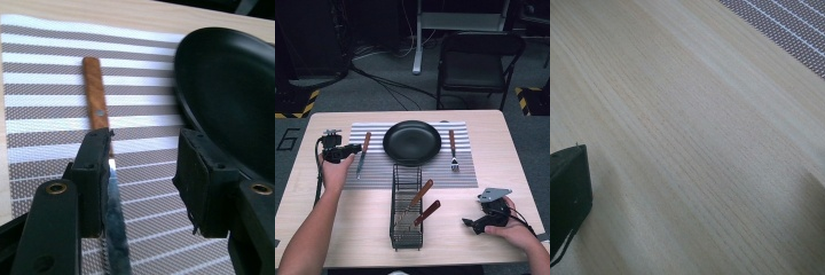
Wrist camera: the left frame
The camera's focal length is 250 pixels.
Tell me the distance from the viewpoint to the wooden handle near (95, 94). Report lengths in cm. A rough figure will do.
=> 21 cm
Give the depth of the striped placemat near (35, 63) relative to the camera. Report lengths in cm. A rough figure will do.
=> 20 cm
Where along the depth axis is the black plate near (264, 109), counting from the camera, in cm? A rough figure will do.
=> 27 cm
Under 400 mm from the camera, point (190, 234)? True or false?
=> true
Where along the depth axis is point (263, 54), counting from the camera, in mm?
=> 306 mm
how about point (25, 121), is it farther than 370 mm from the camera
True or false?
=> false
